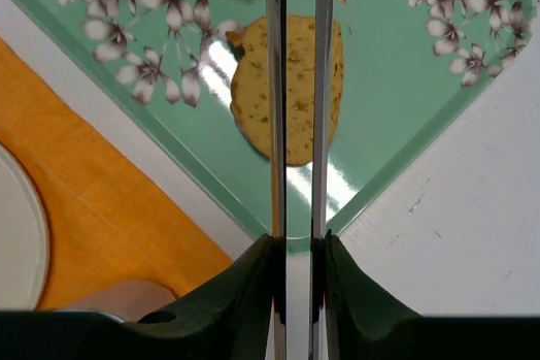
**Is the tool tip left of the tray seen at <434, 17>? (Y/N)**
Y.

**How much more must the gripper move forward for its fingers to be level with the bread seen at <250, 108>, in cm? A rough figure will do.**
Approx. 15 cm.

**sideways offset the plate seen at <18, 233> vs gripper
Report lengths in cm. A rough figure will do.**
Best guess: 21 cm left.

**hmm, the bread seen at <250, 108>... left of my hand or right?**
That's left.

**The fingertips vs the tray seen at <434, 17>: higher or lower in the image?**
In the image, the fingertips appear lower than the tray seen at <434, 17>.

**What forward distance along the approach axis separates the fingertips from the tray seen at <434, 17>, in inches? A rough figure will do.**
Approximately 10 in.

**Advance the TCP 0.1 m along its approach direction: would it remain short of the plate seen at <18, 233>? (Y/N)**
N.

